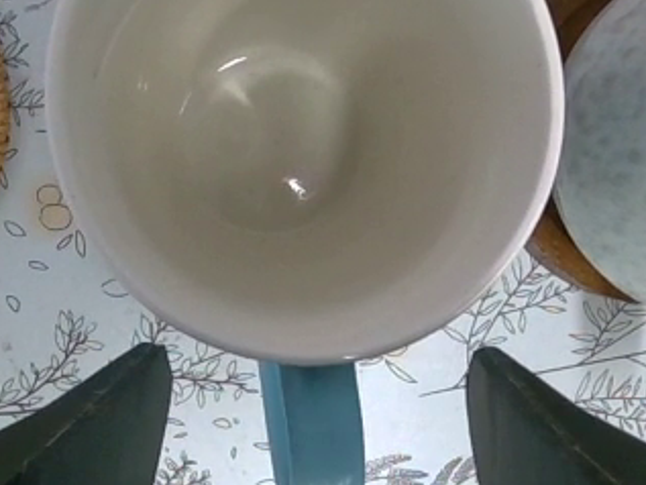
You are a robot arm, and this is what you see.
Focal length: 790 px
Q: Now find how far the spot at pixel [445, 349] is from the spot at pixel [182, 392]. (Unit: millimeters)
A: 80 mm
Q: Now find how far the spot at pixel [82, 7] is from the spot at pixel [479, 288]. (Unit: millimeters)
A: 75 mm
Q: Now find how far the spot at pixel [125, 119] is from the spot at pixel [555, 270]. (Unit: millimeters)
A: 147 mm
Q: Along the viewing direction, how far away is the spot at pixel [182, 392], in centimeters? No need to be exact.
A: 23 cm
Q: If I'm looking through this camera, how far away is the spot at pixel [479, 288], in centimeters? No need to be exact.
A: 13 cm
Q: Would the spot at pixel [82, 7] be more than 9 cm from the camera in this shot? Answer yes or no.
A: Yes
